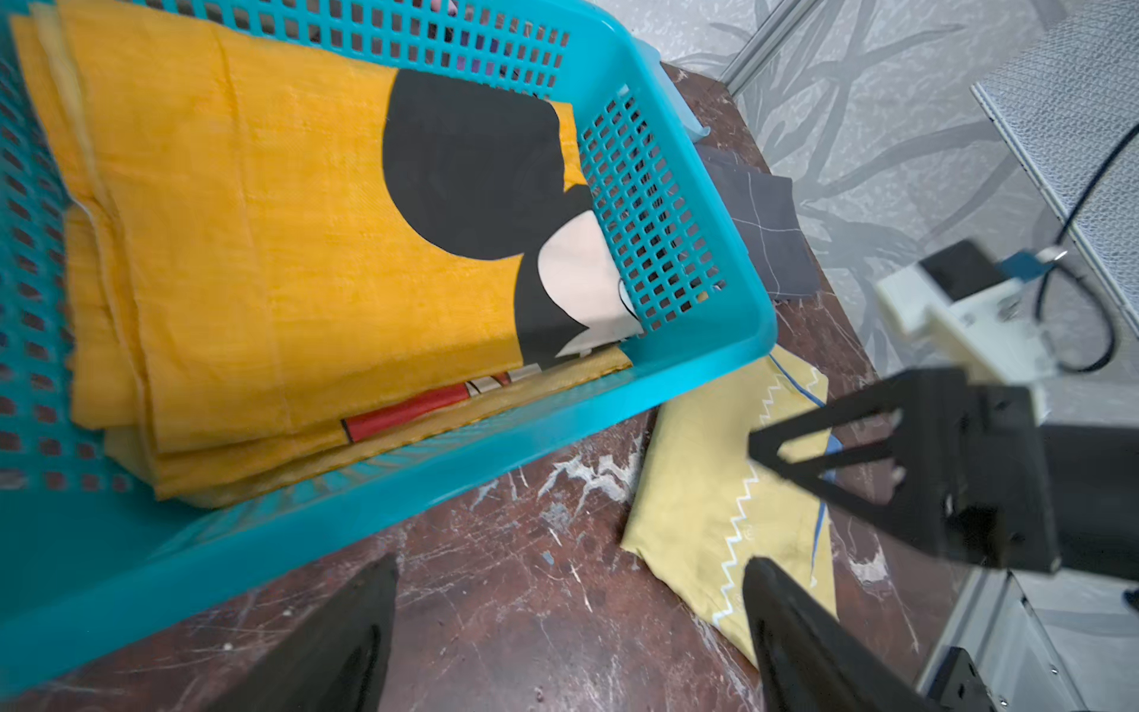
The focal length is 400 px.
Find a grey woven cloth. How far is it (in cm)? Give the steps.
Pixel: (753, 191)
Endpoints: (740, 159), (808, 297)
Size in the image = sqrt((808 - 740)**2 + (297 - 159)**2) = 154 px
Real size ~ 19.1 cm
Depth = focal length * real size / size in the image = 400 * 19.1 / 154 = 49.6 cm
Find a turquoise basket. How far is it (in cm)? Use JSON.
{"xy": [175, 559], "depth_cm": 9.1}
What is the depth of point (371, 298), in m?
0.219
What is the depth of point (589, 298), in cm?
28.6
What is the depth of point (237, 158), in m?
0.191
